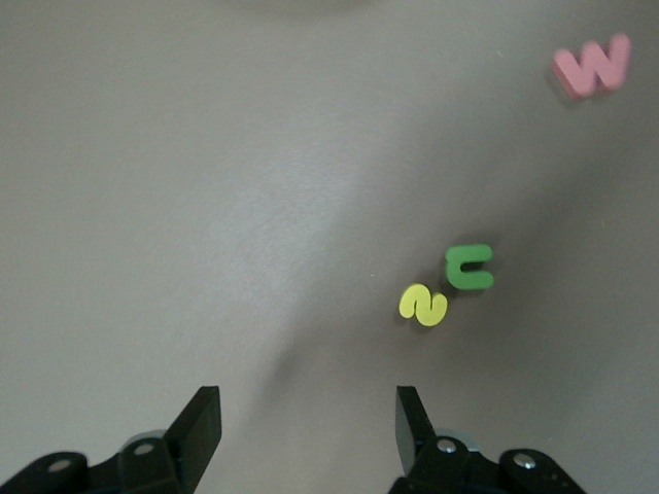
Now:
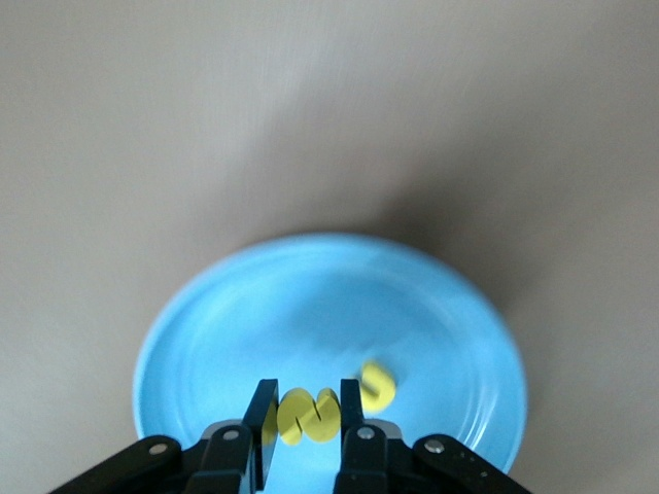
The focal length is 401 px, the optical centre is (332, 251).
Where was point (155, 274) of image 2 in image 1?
out of view
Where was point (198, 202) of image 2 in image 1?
out of view
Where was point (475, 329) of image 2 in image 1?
out of view
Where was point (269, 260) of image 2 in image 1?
out of view
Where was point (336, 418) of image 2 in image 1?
moved
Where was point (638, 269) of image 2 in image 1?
out of view
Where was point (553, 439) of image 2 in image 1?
out of view
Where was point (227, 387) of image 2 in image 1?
out of view
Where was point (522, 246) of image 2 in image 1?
out of view
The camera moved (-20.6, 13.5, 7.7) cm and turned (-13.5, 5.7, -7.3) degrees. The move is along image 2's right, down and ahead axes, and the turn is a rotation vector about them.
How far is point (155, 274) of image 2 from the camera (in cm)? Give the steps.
Match in image 1: out of view, so can't triangulate
Estimated depth ~ 20.3 cm
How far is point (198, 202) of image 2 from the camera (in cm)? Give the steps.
Match in image 1: out of view, so can't triangulate
Estimated depth ~ 19.1 cm
